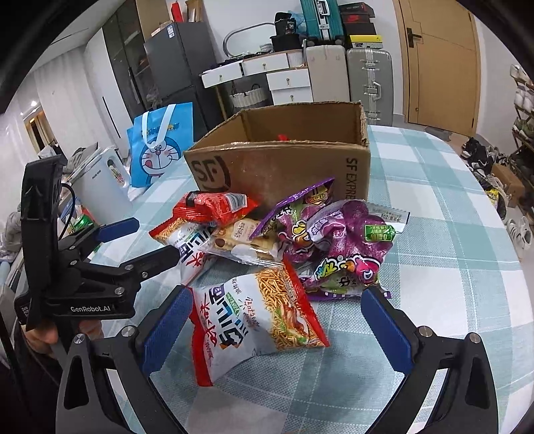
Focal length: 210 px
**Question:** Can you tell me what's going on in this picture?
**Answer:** A black gripper reaches over a table with a checked cloth, where several shiny snack packets lie in front of a cardboard box in a home-like room.

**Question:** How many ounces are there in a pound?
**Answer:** There are 16 ounces in a pound.

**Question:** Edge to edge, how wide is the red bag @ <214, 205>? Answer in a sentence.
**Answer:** I'd estimate 3.4 centimetres.

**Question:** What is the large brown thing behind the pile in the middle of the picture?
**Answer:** A cardboard box

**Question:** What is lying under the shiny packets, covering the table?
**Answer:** A checked tablecloth

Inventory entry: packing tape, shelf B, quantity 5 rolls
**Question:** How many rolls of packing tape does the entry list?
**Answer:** The entry lists 5 rolls of packing tape.

